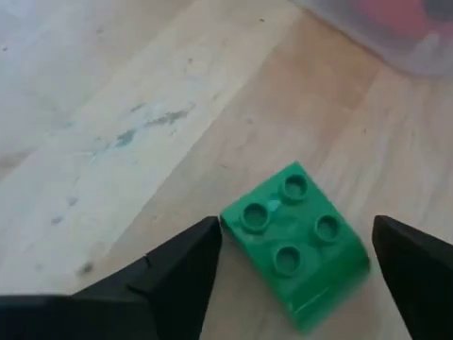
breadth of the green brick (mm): 30
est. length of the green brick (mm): 45
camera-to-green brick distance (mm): 91
